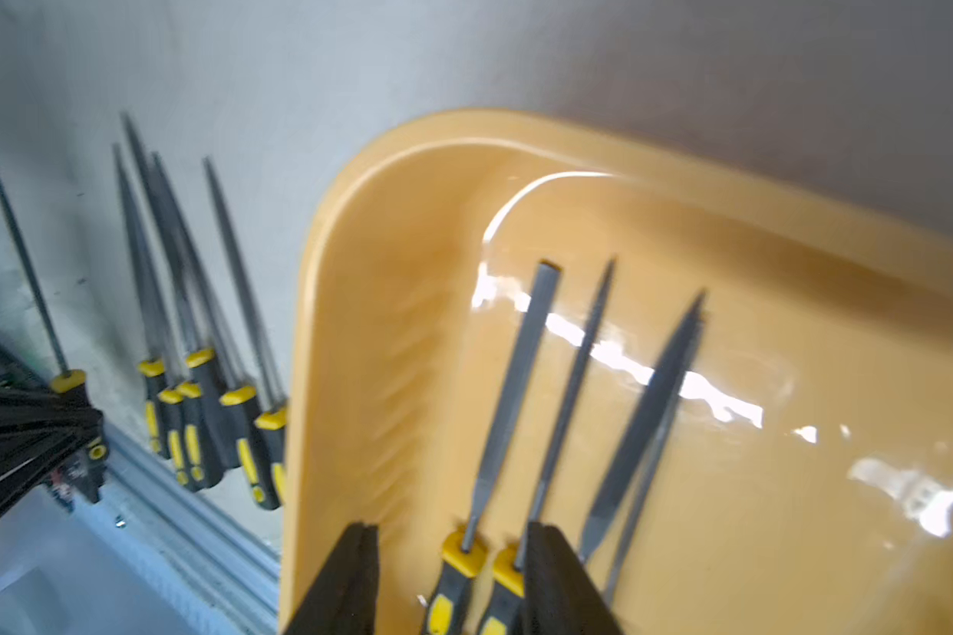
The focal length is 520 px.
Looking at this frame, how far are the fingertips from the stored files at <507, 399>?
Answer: 0.083 m.
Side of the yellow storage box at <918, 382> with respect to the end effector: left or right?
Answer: Right.
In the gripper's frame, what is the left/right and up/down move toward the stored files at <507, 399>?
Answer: Right by 0.018 m, then down by 0.028 m.
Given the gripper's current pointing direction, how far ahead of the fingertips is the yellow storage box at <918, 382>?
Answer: 0.033 m.
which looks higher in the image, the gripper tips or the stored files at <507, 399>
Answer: The stored files at <507, 399>.
